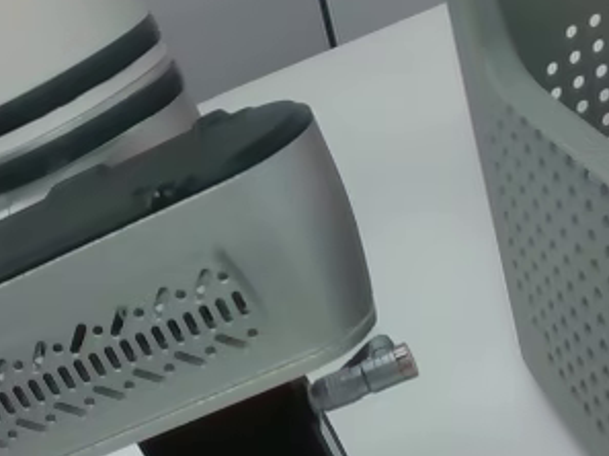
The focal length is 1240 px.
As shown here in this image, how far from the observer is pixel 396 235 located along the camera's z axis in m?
0.614

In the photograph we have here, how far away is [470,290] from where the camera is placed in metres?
0.562

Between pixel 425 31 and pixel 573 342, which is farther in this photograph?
pixel 425 31

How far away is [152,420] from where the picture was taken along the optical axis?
0.232 metres

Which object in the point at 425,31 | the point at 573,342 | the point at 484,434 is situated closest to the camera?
the point at 573,342

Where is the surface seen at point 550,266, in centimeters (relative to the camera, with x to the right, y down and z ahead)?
(7.9, 1.3, 41.0)

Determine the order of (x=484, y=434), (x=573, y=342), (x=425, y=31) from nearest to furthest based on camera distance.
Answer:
(x=573, y=342) → (x=484, y=434) → (x=425, y=31)

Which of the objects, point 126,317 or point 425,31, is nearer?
point 126,317

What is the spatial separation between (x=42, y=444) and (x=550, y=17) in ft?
0.992

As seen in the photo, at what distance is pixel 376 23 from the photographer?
943mm

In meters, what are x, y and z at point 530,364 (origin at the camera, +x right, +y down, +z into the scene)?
(0.086, 0.052, 0.482)

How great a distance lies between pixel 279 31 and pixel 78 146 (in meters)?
0.684

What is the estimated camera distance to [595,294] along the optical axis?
0.380 m

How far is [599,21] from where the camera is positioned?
48.3 cm

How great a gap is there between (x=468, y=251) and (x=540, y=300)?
151 mm

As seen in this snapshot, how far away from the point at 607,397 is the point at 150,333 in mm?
221

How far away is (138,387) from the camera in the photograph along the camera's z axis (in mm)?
228

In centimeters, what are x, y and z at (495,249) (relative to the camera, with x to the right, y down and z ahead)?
(8.7, 1.0, 58.3)

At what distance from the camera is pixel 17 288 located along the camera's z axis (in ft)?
0.720

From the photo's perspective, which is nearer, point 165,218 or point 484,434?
point 165,218

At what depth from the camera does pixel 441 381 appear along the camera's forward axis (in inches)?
20.30

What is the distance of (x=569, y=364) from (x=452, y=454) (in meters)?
0.070

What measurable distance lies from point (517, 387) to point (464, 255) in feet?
0.323
